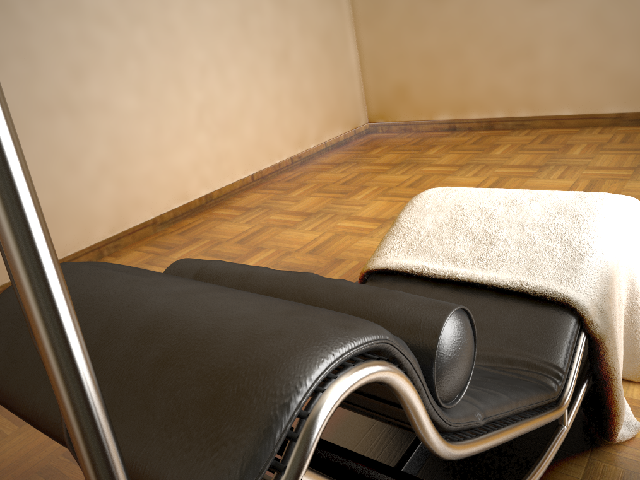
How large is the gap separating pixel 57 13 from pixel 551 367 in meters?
2.95

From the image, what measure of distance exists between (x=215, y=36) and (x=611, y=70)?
2846 millimetres

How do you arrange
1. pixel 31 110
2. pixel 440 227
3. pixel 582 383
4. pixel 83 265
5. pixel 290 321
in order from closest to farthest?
pixel 290 321, pixel 83 265, pixel 582 383, pixel 440 227, pixel 31 110

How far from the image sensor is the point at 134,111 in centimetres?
334

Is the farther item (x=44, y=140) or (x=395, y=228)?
(x=44, y=140)

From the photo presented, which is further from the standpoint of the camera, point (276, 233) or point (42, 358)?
point (276, 233)

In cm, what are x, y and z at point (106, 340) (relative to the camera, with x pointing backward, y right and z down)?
(-62, -23, 11)

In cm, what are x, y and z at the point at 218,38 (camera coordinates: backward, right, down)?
(-378, -71, -140)

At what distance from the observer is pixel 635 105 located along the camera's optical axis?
393 centimetres

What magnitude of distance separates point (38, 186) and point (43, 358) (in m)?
2.95

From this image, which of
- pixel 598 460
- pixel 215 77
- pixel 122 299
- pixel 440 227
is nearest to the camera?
pixel 122 299

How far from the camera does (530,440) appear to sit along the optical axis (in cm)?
144

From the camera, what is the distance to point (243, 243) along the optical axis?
3.10 metres

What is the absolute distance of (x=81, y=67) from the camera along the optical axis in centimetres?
304

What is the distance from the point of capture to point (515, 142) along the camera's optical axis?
13.5 feet

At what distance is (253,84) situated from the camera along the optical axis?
4.09m

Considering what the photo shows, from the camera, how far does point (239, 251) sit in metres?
3.00

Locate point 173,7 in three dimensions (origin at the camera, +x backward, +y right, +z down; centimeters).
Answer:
(-347, -94, -149)

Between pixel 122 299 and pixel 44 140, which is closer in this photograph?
pixel 122 299

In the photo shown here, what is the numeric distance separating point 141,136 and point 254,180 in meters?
1.02

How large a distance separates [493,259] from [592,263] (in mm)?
224

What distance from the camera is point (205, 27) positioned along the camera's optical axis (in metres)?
3.69

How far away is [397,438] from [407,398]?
1.00m
